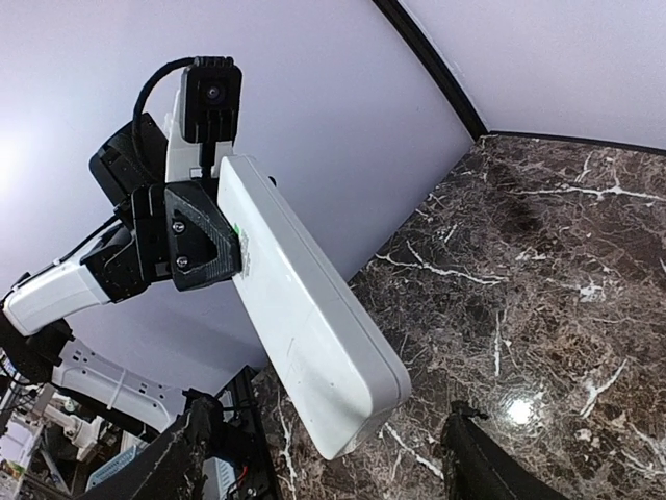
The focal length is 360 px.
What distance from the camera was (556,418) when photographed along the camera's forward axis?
0.869ft

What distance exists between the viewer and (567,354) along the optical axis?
0.297 m

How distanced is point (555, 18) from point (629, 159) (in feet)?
0.733

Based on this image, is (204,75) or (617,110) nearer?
(204,75)

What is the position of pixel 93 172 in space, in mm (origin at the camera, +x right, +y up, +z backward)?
(-197, 67, -257)

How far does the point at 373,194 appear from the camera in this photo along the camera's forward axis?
0.691 m

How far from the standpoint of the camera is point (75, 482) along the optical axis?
2221 millimetres

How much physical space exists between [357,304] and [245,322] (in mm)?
615

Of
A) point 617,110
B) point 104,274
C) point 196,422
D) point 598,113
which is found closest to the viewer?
point 196,422

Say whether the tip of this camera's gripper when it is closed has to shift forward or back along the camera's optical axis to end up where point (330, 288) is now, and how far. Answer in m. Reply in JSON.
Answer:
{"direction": "forward", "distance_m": 0.019}

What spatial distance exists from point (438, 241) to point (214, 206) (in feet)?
1.510

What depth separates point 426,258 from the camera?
56.2cm

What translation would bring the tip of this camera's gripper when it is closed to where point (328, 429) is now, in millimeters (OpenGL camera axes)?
(1, -10, -20)

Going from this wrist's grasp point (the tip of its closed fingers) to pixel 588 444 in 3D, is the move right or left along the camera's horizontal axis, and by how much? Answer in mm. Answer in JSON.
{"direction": "right", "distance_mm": 237}

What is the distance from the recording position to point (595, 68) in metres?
0.353

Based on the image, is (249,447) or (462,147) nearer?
(249,447)

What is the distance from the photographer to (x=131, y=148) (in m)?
0.249

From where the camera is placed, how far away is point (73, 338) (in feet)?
1.337

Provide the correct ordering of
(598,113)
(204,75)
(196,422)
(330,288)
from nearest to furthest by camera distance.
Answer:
1. (196,422)
2. (330,288)
3. (204,75)
4. (598,113)

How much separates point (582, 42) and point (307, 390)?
53.9 centimetres

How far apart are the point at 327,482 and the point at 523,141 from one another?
0.641 meters

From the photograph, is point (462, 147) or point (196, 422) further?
point (462, 147)

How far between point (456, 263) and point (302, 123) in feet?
1.166

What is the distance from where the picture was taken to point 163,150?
0.262 metres

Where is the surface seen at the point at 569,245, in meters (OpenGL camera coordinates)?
(0.310, 0.007, -0.375)

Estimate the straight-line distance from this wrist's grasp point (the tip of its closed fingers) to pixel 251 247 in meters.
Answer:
0.081

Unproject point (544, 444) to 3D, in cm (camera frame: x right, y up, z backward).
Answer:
(20.8, -18.1, -25.6)
